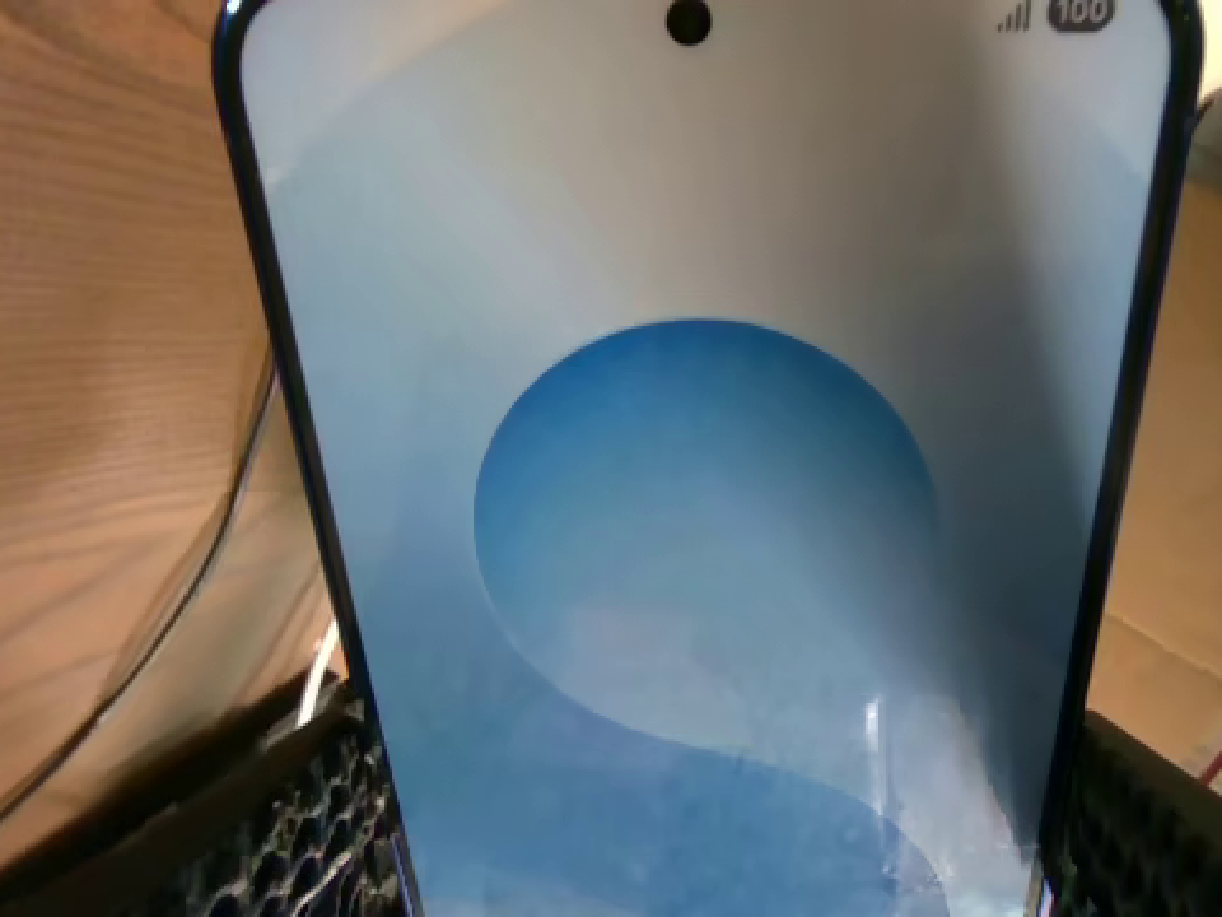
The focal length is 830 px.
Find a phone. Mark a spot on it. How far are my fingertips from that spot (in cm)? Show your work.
Where the fingertips would meet: pixel (713, 752), depth: about 9.5 cm
Phone: pixel (711, 255), depth: about 7.1 cm
Forward = object depth - fingertip depth = 7.1 - 9.5 = -2.4 cm
Right of the fingertips: about 0.0 cm
Down from the fingertips: about -5.1 cm
Total distance = sqrt(forward^2 + right^2 + down^2) = sqrt((-2.4)^2 + 0.0^2 + (-5.1)^2) = 5.6 cm
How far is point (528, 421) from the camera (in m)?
0.08
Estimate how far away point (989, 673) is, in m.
0.08
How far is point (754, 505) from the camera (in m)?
0.08
